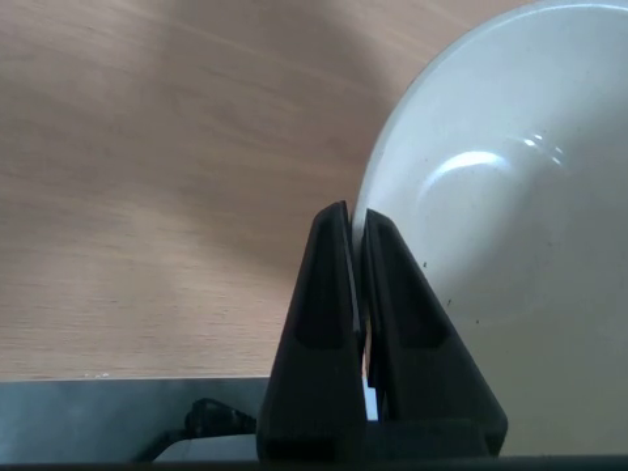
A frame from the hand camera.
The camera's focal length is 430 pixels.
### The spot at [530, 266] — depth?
16.9 cm

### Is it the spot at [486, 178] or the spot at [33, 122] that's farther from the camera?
the spot at [486, 178]

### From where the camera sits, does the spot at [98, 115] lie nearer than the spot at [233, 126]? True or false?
true

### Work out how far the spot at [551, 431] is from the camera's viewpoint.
14.4 cm

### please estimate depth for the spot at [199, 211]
15.5 cm

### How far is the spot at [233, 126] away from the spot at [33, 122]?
6.6 cm

